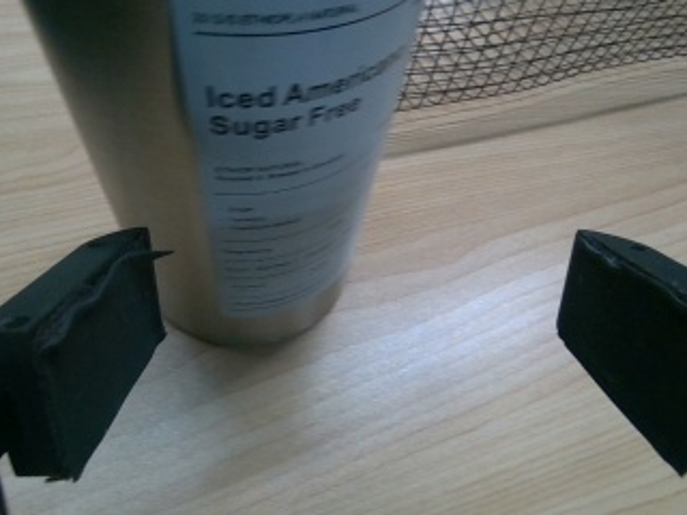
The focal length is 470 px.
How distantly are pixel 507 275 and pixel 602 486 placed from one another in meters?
0.089

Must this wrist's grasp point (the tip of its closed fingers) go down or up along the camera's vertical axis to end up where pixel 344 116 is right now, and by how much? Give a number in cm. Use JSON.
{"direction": "up", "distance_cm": 3.6}

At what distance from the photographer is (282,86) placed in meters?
0.083

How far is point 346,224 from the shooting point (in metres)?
0.140

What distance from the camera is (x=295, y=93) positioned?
3.35 inches

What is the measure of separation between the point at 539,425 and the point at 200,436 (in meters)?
0.126

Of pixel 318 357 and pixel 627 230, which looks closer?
pixel 318 357

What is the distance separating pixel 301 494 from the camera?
15.5cm

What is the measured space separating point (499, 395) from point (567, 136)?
0.170 meters

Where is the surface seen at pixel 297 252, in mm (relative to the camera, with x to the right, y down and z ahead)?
(-13, -2, 132)

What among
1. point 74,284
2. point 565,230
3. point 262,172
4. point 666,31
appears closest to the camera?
point 74,284

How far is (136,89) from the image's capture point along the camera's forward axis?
83mm

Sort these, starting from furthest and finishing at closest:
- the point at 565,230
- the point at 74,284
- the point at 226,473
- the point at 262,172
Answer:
the point at 565,230 > the point at 226,473 > the point at 262,172 > the point at 74,284

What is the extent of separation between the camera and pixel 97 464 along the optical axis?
0.494 feet

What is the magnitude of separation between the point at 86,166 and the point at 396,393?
0.175 m

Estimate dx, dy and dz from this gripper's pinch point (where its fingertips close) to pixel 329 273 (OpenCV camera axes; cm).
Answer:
(-1.2, -0.1, 4.5)

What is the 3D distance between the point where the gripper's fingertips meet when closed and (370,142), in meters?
0.035

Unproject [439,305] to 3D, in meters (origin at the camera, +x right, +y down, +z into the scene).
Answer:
(0.041, 0.021, 0.201)

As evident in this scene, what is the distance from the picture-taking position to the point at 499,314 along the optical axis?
0.665 ft

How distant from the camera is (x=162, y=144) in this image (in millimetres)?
93

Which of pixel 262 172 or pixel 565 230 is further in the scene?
pixel 565 230

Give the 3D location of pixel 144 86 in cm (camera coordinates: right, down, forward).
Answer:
(-3.6, -3.1, 8.2)

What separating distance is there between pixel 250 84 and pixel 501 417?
154 millimetres

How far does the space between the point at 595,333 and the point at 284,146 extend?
69 mm

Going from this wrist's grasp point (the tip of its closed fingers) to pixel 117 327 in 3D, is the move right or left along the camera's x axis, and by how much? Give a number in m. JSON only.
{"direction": "left", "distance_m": 0.045}

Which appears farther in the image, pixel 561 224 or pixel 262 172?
pixel 561 224

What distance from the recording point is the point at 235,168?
97mm
